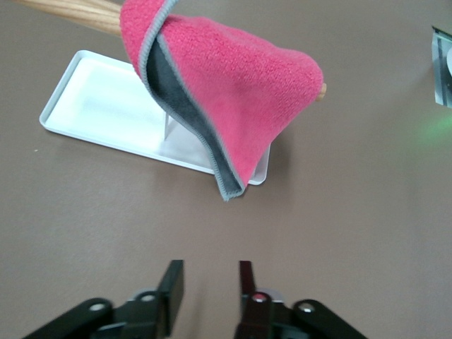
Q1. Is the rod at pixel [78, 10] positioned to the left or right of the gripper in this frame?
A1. left

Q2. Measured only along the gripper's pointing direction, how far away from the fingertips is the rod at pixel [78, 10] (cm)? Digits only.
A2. 2.8

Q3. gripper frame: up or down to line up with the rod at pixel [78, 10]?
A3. up

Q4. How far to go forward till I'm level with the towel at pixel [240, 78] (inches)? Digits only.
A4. 1.7

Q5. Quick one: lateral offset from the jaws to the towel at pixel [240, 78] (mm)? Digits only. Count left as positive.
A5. -19

